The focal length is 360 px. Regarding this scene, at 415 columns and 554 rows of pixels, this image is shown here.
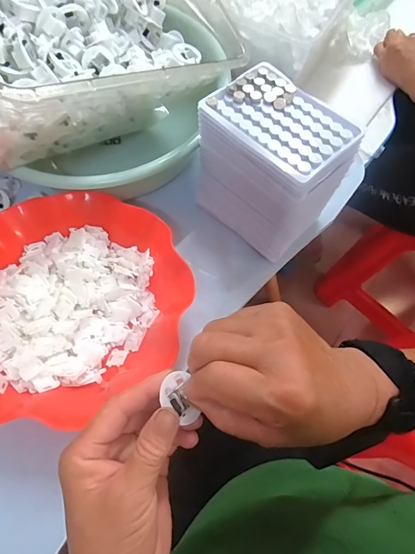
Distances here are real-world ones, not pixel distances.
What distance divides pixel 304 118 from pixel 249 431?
0.916 ft

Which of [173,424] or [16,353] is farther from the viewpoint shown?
[16,353]

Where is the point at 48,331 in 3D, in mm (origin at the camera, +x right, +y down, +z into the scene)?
(-154, 53, 350)

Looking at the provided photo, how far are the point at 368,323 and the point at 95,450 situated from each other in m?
0.981

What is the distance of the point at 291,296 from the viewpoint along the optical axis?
1.209m

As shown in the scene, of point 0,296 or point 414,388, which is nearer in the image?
point 414,388

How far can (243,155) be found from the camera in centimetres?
33.8

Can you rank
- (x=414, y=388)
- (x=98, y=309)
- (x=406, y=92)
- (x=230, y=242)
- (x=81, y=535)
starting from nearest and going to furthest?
(x=81, y=535)
(x=414, y=388)
(x=98, y=309)
(x=230, y=242)
(x=406, y=92)

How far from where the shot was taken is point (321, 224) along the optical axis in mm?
457

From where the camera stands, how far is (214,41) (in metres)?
0.433

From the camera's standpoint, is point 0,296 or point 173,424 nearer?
point 173,424

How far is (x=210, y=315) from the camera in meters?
0.396

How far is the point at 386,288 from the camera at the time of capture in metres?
1.353

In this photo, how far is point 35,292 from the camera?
0.358 meters

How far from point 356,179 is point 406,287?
3.233 feet

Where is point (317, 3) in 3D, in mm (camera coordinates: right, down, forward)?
(167, -415, 549)

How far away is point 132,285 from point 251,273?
13.9cm

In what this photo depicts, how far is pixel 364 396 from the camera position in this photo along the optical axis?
0.724 feet

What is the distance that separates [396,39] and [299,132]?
45.5 cm

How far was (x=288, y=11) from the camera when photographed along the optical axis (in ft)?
1.678

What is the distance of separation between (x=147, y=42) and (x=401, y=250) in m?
0.720

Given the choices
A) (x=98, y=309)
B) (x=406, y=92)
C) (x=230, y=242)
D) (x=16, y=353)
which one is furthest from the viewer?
(x=406, y=92)

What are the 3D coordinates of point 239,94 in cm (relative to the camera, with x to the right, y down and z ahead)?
(3.0, -17.4, 34.5)
